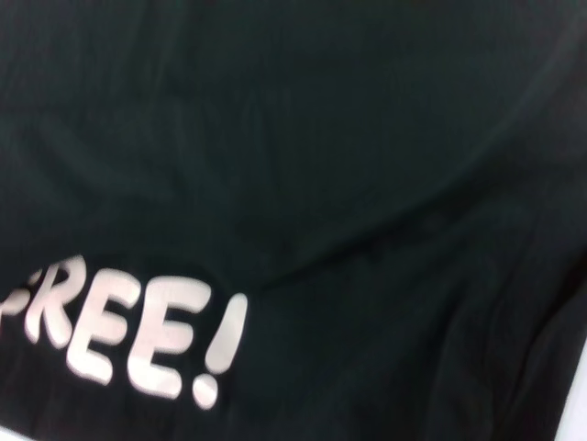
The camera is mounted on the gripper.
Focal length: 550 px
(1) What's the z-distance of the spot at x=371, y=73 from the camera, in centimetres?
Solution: It's about 26.4 cm away.
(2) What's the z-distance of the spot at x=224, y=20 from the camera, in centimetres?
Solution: It's about 30.8 cm away.
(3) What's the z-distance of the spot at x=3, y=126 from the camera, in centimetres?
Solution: It's about 36.7 cm away.
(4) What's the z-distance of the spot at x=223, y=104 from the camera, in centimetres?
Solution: It's about 29.5 cm away.
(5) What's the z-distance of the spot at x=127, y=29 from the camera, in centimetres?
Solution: It's about 33.8 cm away.
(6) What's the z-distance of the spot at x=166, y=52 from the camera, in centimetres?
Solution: It's about 31.8 cm away.
